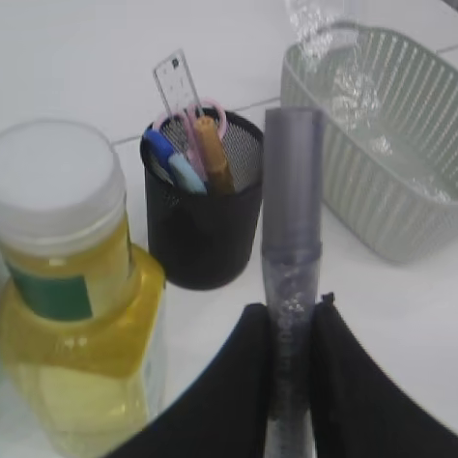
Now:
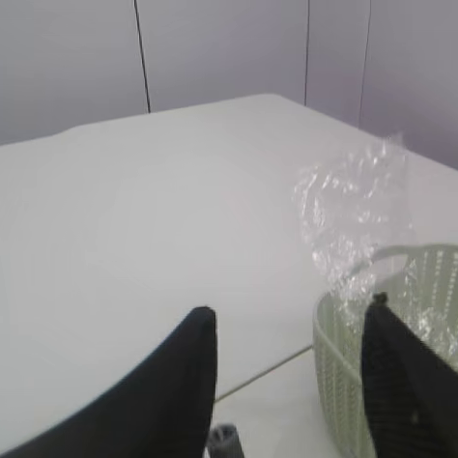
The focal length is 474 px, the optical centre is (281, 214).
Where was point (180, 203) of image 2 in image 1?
out of view
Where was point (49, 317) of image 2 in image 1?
[75, 47]
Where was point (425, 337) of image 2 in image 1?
[359, 93]
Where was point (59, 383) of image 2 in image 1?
[91, 91]
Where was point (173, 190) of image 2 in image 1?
out of view
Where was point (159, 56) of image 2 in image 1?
out of view
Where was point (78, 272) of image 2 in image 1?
[93, 18]
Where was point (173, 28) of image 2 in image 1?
out of view
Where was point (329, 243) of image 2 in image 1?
[303, 8]
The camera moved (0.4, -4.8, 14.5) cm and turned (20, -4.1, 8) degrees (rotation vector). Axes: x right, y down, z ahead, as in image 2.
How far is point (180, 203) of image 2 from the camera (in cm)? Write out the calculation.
In image 1: out of view, so can't triangulate
Estimated depth ~ 57.9 cm
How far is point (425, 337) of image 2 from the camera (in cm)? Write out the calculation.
In image 1: (359, 93)
Lens distortion: small
With the camera's turn undone = (359, 93) rotated by (-20, 4.1, -8) degrees = (386, 248)
Shift in y = 248 - 337 = -89 px
Pixels from centre = 248 - 214 = 34 px
Depth = (focal length * move down - pixels from centre * move ahead) / shift = (474 * (-4.8) - 34 * 14.5) / (-89) = (-2275.2 - 493) / (-89) = -2768.2 / (-89) = 31.1 cm
